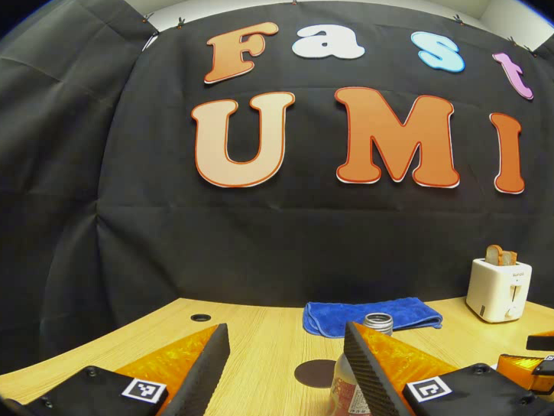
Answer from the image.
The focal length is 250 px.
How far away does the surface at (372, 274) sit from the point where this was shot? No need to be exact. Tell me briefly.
Roughly 655 mm.

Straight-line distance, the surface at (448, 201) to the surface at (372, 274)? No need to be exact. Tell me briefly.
Best guess: 352 mm.

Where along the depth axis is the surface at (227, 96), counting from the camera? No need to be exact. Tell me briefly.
Roughly 735 mm.

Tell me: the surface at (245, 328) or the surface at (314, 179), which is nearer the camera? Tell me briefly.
The surface at (245, 328) is closer.

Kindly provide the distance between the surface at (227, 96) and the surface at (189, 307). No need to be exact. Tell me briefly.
Just about 770 mm.

